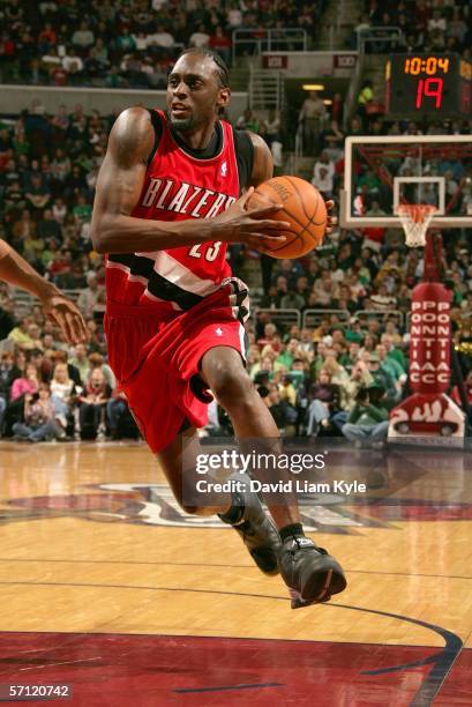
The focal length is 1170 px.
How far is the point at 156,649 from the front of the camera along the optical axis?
477cm

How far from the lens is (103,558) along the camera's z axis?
7.05 meters

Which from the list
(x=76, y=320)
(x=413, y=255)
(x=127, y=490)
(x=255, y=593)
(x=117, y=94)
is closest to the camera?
(x=76, y=320)

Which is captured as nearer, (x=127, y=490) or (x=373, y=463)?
(x=127, y=490)

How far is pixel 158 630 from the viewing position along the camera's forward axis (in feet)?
16.9

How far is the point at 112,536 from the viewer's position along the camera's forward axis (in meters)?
7.92

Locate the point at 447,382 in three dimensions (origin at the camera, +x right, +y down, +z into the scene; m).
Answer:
(2.59, 0.36, 14.27)

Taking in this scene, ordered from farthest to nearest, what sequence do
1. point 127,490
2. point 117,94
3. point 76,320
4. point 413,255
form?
point 117,94 → point 413,255 → point 127,490 → point 76,320

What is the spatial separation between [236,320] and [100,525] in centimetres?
391

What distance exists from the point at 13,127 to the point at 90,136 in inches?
68.9

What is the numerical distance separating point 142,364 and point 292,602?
1.25m

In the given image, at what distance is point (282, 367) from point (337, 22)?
1135cm

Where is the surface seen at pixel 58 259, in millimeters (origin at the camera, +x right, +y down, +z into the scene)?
(-3091, -1636, 20266)

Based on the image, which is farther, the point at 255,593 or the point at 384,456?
the point at 384,456

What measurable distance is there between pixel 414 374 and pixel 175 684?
10.3 m

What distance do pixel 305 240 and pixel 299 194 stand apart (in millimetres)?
188

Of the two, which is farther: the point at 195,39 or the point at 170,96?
the point at 195,39

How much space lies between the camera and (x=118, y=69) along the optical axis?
24297mm

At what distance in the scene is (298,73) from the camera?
2378 centimetres

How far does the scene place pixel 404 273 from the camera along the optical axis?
19.0 meters

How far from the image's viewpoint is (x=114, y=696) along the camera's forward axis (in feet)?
13.3

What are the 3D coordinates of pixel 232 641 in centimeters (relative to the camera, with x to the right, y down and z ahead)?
(-1, 121, 489)

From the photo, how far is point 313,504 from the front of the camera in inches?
388
